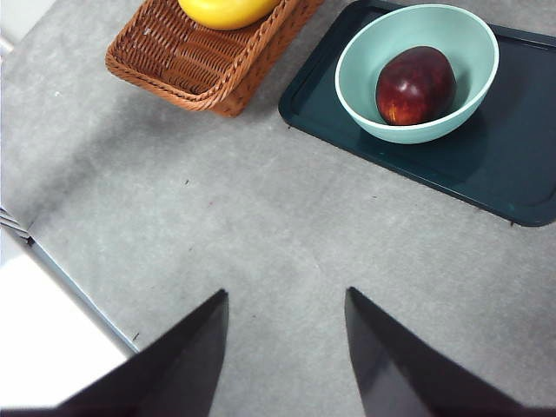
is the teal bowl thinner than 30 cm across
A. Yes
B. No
A
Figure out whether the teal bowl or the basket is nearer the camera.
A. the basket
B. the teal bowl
B
